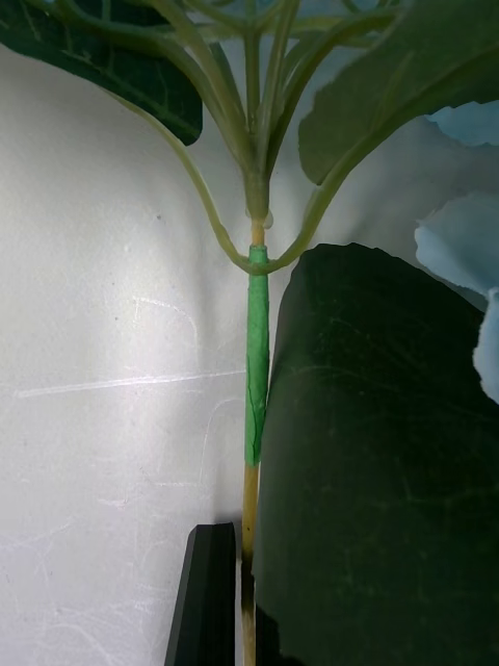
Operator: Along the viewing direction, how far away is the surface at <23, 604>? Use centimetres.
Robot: Roughly 11.6 cm.
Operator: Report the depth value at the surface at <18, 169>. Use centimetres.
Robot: Roughly 10.1 cm.
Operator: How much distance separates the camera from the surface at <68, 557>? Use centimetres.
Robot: Roughly 11.2 cm.
